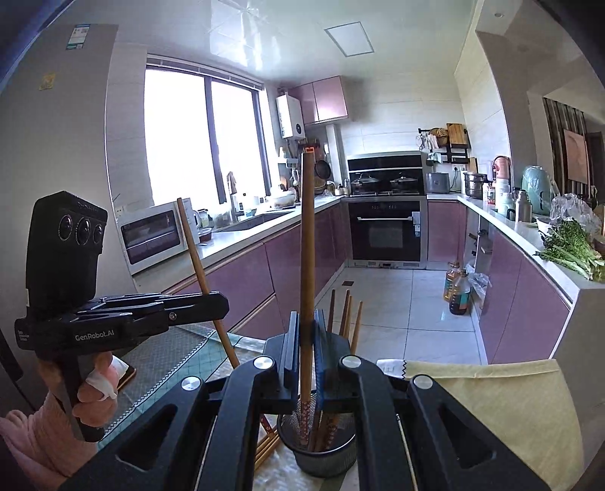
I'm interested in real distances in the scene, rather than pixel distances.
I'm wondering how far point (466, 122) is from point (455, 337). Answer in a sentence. The real-world distance between point (455, 337) and point (466, 122) is approximately 2.37 m.
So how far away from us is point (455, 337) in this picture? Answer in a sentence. Point (455, 337) appears at a camera distance of 1.27 m.
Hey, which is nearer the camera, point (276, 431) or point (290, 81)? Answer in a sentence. Measured from the camera, the closer of point (276, 431) and point (290, 81) is point (276, 431).
